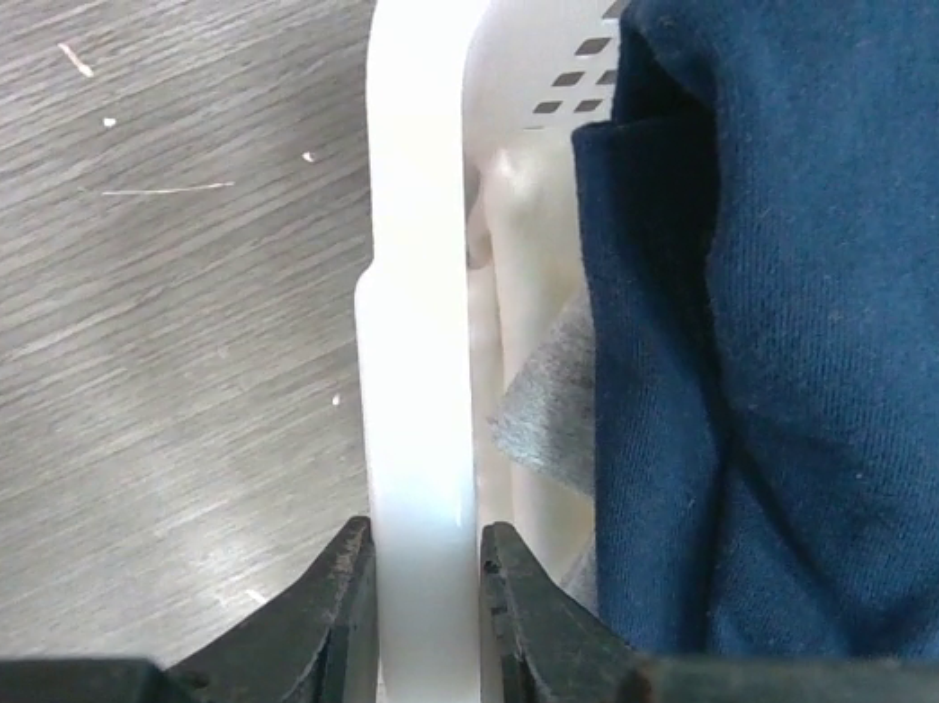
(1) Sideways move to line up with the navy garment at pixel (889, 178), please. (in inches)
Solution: right 2.7
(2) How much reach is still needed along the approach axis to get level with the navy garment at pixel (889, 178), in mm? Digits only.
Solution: 18
